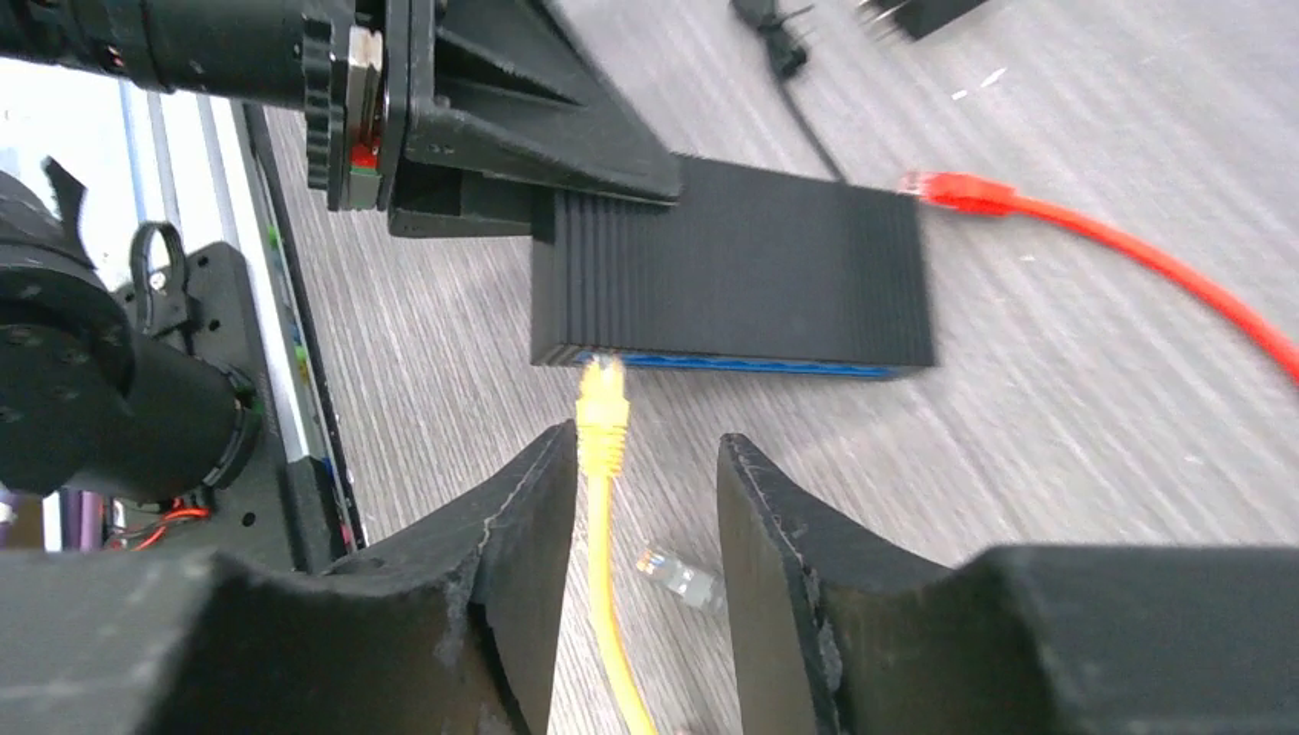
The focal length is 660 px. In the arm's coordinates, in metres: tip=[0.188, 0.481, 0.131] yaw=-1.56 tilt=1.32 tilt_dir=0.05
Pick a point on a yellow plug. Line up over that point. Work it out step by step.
Yellow plug: pixel (602, 391)
Spot straight below the gripper: (695, 537)
Error right in the image ~ -0.018 m
Error up in the image ~ 0.028 m
Image right, in the arm's axes = (cos(yaw), sin(yaw)) = (cos(-1.56), sin(-1.56)) = (0.011, -1.000)
Image up, in the arm's axes = (-sin(yaw), cos(yaw)) = (1.000, 0.011)
Move = error right * image right + error up * image up = -0.018 * (0.011, -1.000) + 0.028 * (1.000, 0.011) = (0.028, 0.018) m
Goal = tip + move = (0.188, 0.481) + (0.028, 0.018) = (0.216, 0.499) m
Distance to move = sqrt(0.028**2 + 0.018**2) = 0.033 m
Lined up already (within 0.02 m)? 0.033 >= 0.02, so no
